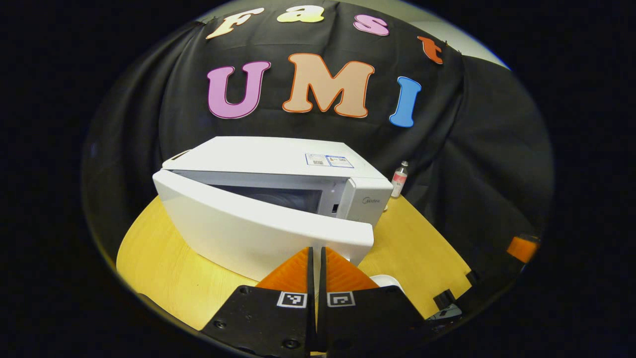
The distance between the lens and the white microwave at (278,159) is 27 cm.
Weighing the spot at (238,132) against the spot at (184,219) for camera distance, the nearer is the spot at (184,219).
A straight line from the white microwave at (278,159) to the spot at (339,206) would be 14 cm long.
